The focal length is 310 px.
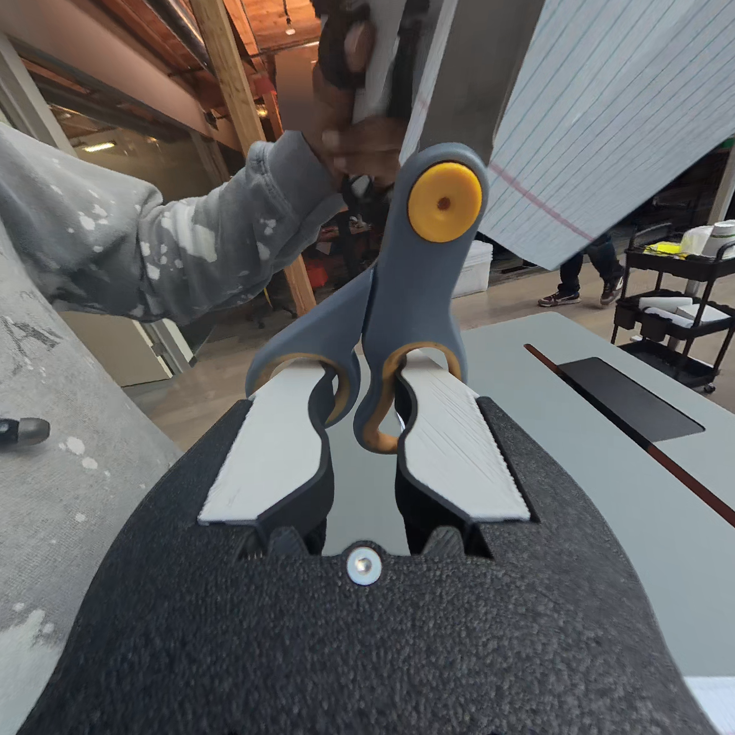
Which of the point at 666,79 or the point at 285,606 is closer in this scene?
the point at 285,606

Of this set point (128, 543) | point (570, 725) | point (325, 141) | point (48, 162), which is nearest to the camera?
point (570, 725)

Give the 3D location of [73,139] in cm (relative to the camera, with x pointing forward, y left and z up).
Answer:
(250.5, 238.7, 185.5)

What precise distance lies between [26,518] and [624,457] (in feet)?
2.231

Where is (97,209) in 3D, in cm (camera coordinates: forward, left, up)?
(28.3, 24.8, 14.5)

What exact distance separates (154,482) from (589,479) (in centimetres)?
56.9

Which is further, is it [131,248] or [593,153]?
[131,248]

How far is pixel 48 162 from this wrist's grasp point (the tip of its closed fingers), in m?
0.332

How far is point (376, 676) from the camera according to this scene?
0.133ft

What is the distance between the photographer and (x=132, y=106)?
344.4 cm

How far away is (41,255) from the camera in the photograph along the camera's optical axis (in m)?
0.265

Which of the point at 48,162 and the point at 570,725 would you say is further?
the point at 48,162

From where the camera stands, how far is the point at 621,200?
13.1cm

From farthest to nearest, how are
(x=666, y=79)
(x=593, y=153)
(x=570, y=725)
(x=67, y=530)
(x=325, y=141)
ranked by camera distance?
(x=325, y=141) > (x=67, y=530) > (x=593, y=153) > (x=666, y=79) > (x=570, y=725)

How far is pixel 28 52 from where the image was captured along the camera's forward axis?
6.974 ft

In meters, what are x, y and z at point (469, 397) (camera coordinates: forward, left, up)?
(0.096, -0.032, -0.009)

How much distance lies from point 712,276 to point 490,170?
165.0cm

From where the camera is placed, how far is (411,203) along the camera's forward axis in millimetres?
81

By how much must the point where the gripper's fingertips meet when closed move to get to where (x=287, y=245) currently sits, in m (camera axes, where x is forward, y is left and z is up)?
(0.153, 0.080, 0.107)

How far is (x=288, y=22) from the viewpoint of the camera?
4733 mm

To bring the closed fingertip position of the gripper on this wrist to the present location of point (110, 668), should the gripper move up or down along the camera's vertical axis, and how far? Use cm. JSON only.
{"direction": "down", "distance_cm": 5.5}

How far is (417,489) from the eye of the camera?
6.9 centimetres

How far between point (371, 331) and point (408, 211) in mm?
39

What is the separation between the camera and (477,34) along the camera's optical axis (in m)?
0.075

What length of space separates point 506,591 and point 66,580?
0.194 meters

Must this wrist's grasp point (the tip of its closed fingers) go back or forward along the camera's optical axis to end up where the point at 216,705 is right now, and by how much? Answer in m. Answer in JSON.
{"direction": "back", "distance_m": 0.114}

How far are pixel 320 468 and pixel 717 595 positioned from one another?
0.530 m
